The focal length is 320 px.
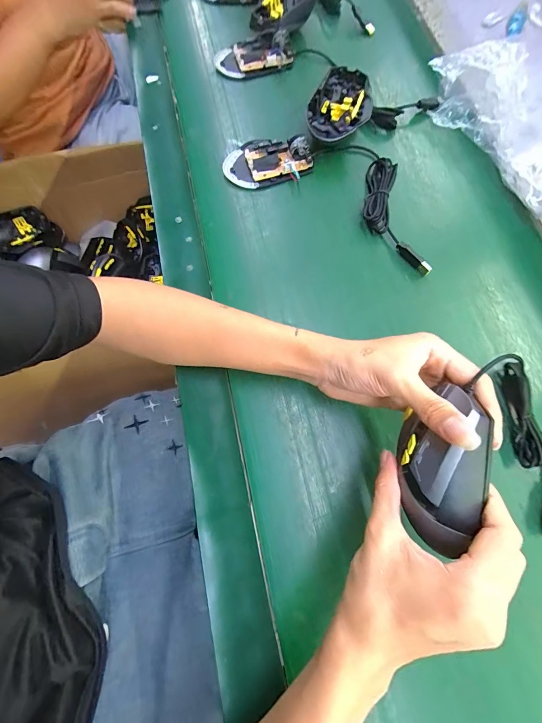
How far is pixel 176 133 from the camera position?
433 millimetres

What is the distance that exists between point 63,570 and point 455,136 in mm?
662

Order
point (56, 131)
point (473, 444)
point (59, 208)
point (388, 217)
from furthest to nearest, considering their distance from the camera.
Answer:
point (59, 208)
point (56, 131)
point (388, 217)
point (473, 444)

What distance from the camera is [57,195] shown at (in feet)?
2.125

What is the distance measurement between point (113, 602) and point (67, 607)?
7.1cm

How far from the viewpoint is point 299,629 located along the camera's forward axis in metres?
0.271

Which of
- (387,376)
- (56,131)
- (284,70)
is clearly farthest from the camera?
(56,131)

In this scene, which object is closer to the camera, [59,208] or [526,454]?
[526,454]

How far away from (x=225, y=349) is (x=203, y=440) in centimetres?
9.3

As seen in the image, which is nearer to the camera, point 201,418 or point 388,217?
point 201,418

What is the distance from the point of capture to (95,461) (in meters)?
0.361

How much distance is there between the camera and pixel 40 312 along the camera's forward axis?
23.4 centimetres

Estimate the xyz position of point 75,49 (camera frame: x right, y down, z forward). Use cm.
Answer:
(-34.9, -55.8, 57.3)

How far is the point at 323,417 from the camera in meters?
0.319

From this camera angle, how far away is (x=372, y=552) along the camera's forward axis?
0.698ft

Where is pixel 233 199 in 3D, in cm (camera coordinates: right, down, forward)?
(-4.6, -19.9, 39.3)

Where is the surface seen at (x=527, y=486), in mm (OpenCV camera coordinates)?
(245, 119, 305)

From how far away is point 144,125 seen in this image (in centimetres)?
43.1

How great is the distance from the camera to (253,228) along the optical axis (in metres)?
0.380

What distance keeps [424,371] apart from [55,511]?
1.164ft

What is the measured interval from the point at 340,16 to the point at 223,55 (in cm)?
19.3

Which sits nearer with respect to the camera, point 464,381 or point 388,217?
point 464,381

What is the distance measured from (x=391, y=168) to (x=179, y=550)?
52.4cm
